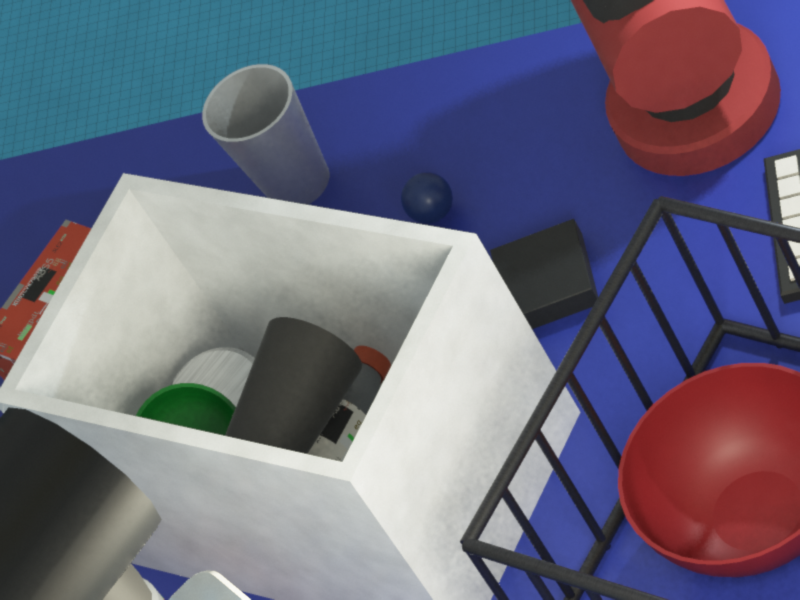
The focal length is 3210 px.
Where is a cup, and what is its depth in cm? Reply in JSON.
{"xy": [293, 385], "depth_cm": 222.4}
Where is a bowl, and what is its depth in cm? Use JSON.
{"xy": [719, 471], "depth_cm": 223.3}
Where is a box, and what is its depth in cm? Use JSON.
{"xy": [548, 273], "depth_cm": 237.6}
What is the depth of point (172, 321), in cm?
237.1
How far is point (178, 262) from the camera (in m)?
2.37
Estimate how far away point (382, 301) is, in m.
2.28
